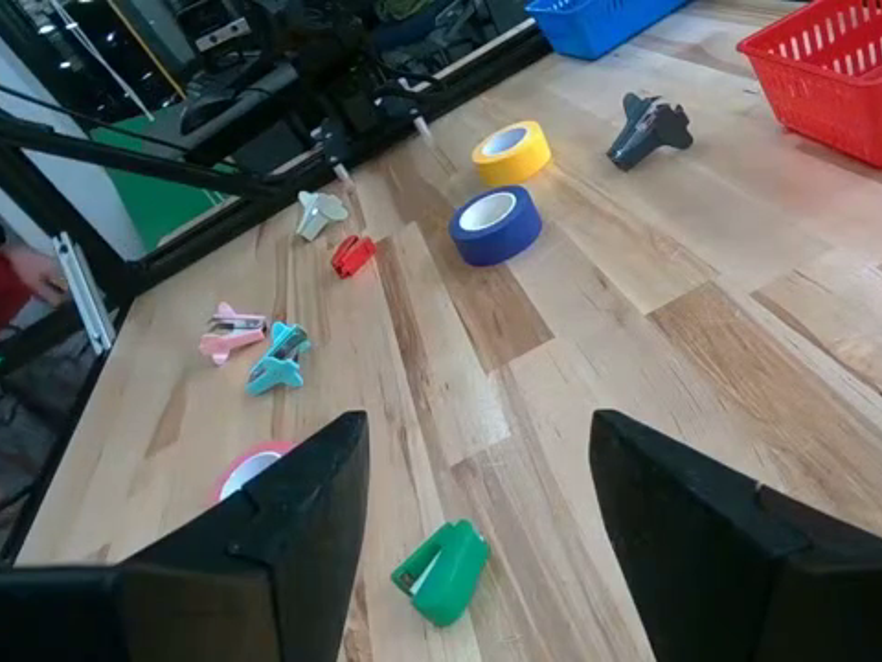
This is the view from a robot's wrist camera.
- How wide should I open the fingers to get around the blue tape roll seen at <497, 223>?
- 58mm
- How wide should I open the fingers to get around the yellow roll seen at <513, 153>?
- 60mm
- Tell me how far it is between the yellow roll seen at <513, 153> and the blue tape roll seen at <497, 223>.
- 103mm
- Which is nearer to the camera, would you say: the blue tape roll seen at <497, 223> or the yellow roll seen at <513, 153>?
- the blue tape roll
